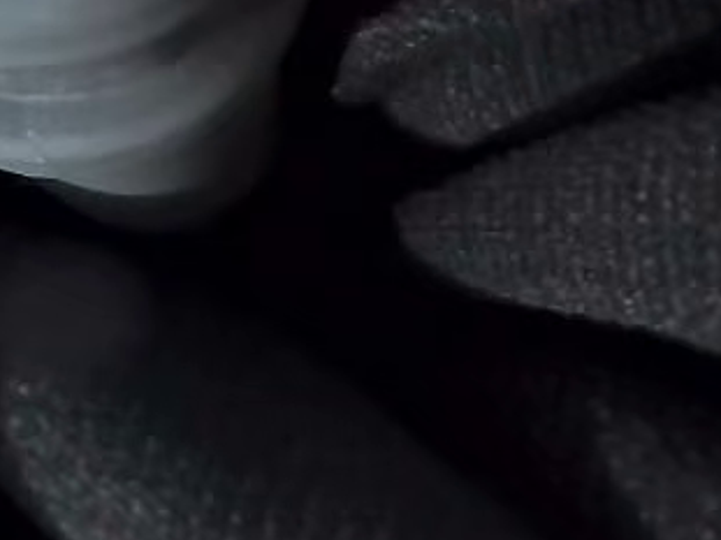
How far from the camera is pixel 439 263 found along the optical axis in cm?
6.7

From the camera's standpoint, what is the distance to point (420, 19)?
6.4cm

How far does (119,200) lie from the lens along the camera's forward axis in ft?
0.200

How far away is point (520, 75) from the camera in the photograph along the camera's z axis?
0.062m
